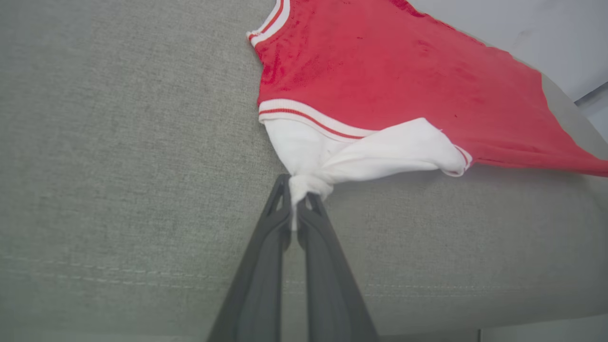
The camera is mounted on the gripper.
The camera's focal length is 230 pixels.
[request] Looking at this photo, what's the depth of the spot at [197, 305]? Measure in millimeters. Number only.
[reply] 126
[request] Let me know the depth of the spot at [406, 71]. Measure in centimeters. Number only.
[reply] 25.9
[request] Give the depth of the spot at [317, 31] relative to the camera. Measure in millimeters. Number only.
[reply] 237
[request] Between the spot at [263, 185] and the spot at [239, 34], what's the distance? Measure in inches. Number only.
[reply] 5.6
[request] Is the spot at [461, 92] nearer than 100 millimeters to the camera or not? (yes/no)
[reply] no
